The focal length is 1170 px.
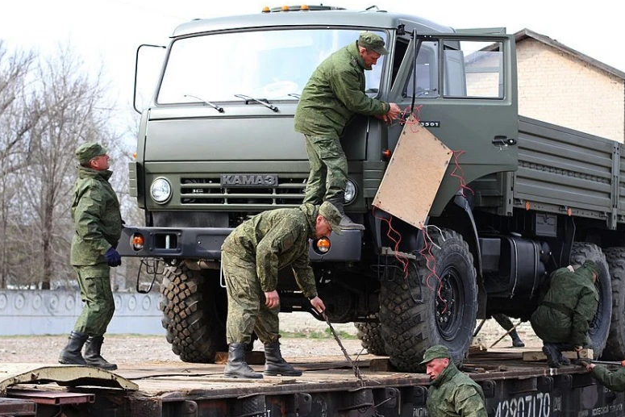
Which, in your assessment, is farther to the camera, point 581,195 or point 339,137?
point 581,195

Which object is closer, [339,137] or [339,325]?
[339,137]

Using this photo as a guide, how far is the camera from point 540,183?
32.8ft

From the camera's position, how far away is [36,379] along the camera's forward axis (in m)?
5.85

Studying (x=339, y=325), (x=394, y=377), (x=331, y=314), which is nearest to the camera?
(x=394, y=377)

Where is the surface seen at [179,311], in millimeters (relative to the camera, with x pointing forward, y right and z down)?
(9254, -1054, 818)

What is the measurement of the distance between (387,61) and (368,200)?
3.61ft

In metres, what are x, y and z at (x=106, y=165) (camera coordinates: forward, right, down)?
(8.38, -1.47, -0.31)

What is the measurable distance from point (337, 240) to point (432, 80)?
1572 mm

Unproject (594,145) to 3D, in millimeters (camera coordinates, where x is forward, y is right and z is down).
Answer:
(10977, 2653, -591)

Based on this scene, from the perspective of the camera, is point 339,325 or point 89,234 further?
point 339,325

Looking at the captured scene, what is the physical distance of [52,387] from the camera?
597 centimetres

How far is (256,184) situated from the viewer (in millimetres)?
8373

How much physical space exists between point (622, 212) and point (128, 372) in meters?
5.98

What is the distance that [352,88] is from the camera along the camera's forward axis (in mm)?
7986

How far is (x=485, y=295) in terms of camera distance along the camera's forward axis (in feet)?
31.9

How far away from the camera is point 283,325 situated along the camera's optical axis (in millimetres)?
27019

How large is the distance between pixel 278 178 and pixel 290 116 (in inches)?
18.0

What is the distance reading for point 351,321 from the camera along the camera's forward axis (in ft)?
31.3

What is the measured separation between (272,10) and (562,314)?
3.57 m

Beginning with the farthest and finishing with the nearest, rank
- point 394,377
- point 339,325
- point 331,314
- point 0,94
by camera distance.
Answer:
point 0,94 > point 339,325 > point 331,314 > point 394,377

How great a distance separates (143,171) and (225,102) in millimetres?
805

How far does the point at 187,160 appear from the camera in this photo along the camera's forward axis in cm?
857
